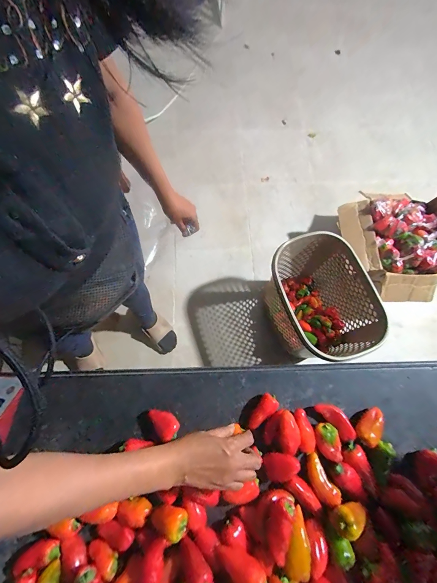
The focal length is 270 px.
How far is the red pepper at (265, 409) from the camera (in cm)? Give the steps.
Edges: (273, 396), (251, 430)
True size ≈ 7.5 cm
Size in the image = √((273 − 251)² + (430 − 396)²) = 40 px
Depth = focal length × true size / size in the image = 270 × 7.5 / 40 = 50.6 cm
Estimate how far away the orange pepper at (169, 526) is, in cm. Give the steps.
Edges: (169, 504), (169, 543)
True size ≈ 6.0 cm
Size in the image = 543 − 504 = 39 px
Depth = focal length × true size / size in the image = 270 × 6.0 / 39 = 41.5 cm
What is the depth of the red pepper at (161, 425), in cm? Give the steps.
Edges: (154, 408), (169, 441)
True size ≈ 6.5 cm
Size in the image = √((169 − 154)² + (441 − 408)²) = 36 px
Depth = focal length × true size / size in the image = 270 × 6.5 / 36 = 48.8 cm
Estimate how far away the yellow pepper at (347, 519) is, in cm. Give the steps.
Edges: (350, 501), (350, 542)
True size ≈ 6.2 cm
Size in the image = 542 − 501 = 41 px
Depth = focal length × true size / size in the image = 270 × 6.2 / 41 = 40.8 cm
